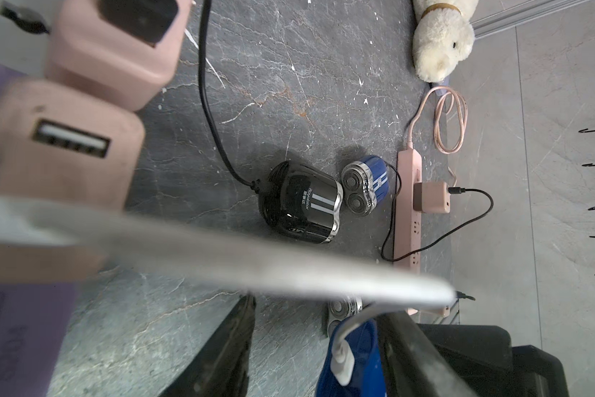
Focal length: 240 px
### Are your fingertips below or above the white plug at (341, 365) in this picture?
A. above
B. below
A. above

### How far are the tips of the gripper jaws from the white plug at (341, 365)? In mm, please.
24 millimeters.

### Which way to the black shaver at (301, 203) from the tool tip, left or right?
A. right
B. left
B. left

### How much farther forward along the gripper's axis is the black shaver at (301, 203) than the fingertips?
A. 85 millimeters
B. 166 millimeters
A. 85 millimeters

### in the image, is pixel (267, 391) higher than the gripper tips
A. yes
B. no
B. no

